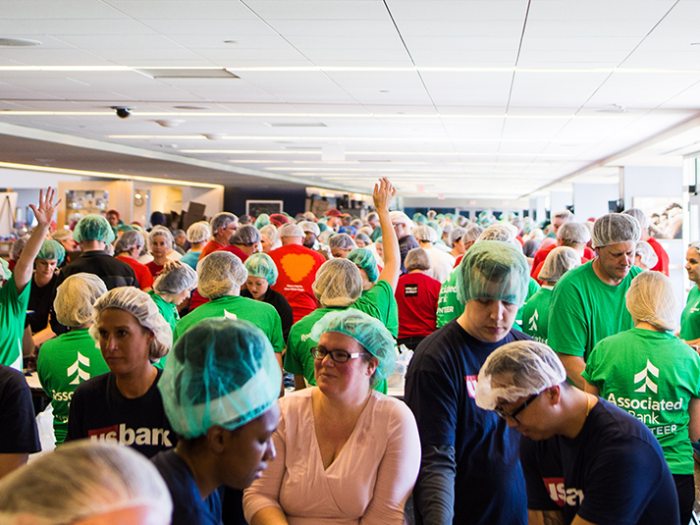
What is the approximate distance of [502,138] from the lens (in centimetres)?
1177

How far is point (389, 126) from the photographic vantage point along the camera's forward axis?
33.4ft

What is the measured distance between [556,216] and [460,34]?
5.71 metres

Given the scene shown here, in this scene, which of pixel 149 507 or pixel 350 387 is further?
pixel 350 387

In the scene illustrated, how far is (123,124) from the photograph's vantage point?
34.1ft

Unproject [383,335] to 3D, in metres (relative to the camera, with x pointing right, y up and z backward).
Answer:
(0.11, -0.25, -2.31)

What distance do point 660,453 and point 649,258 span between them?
4.71 metres

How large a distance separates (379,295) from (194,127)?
758cm

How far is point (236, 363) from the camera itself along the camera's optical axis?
1444 millimetres

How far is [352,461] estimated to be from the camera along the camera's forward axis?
6.86 feet

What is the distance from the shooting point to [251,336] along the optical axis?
1495mm

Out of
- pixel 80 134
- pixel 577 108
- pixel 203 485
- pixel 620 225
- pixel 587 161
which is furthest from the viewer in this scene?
pixel 587 161

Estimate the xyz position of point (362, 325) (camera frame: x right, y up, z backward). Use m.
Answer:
(0.04, -0.21, -2.27)

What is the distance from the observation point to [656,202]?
1357 centimetres

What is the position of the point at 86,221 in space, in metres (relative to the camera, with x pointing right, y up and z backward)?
(-2.12, 0.33, -5.45)

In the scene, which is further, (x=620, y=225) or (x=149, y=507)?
(x=620, y=225)

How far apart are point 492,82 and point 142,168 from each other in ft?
44.0

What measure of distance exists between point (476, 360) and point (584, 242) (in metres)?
4.42

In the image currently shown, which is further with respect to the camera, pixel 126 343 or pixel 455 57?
pixel 455 57

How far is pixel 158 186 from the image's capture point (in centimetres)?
2819

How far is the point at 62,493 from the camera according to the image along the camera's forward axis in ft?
2.69

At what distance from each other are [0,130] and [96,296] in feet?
29.7

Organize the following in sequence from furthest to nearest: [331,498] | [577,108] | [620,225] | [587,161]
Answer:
[587,161] → [577,108] → [620,225] → [331,498]
